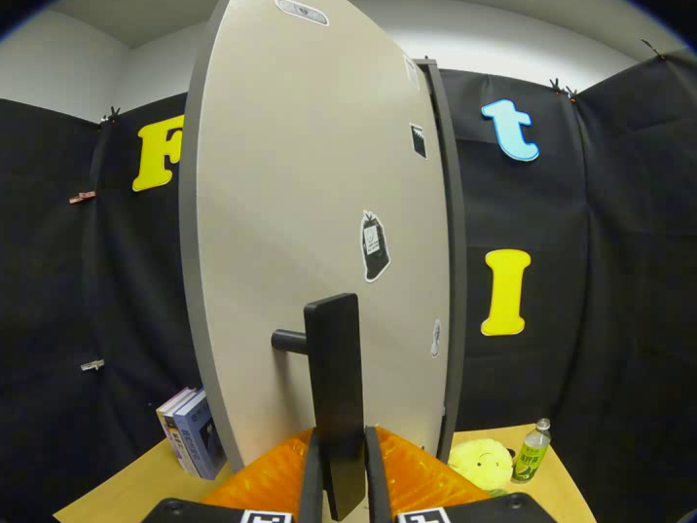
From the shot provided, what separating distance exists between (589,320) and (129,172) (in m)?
1.70

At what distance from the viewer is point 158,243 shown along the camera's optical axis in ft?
2.91

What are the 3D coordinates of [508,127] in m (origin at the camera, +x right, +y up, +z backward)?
(0.526, 0.530, -0.883)

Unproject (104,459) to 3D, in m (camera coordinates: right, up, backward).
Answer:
(-0.914, -0.793, -0.677)

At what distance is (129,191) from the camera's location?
0.88 metres

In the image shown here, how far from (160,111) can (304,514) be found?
1.26 meters

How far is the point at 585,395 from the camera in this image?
820 mm

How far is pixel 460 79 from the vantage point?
2.926ft

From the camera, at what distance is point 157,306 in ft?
2.89

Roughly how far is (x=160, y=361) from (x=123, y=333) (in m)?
0.18

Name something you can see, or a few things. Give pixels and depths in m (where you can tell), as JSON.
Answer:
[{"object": "small green bottle", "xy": [531, 454], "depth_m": 0.469}, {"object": "yellow plush toy", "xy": [482, 466], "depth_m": 0.506}, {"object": "black bar handle", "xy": [335, 399]}, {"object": "light wooden table", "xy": [126, 502]}]

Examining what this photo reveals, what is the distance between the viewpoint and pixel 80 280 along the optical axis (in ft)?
2.65

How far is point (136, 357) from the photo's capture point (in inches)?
34.35

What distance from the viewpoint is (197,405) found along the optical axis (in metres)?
0.57

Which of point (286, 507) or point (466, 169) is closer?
point (286, 507)

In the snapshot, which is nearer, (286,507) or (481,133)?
(286,507)
